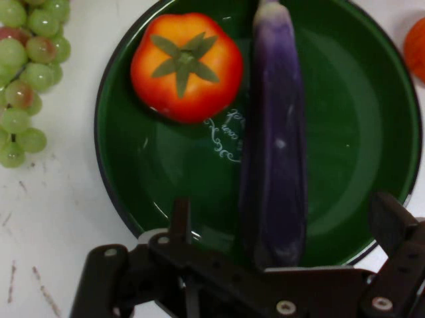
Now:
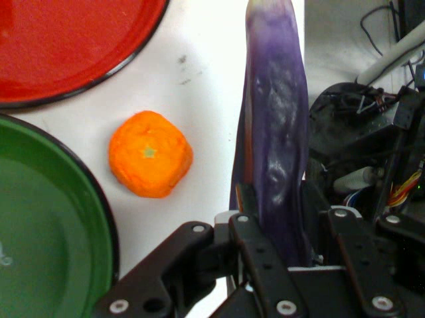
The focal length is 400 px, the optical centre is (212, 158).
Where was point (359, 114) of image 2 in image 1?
out of view
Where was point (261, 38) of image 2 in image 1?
moved
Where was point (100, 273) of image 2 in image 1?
[398, 154]
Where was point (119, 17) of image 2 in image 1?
out of view
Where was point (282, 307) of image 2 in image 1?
on the gripper
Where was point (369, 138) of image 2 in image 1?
out of view
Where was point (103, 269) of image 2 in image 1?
[405, 150]
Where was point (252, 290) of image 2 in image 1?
on the gripper
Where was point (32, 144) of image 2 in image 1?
[346, 15]
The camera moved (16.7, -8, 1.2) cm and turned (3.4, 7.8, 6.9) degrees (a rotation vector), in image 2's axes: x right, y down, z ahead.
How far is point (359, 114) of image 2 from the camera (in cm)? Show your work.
Same point in image 1: out of view, so can't triangulate
Estimated depth ≈ 73.5 cm
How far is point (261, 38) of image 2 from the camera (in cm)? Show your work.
Same point in image 1: it moved, so can't triangulate
Estimated depth ≈ 19.4 cm
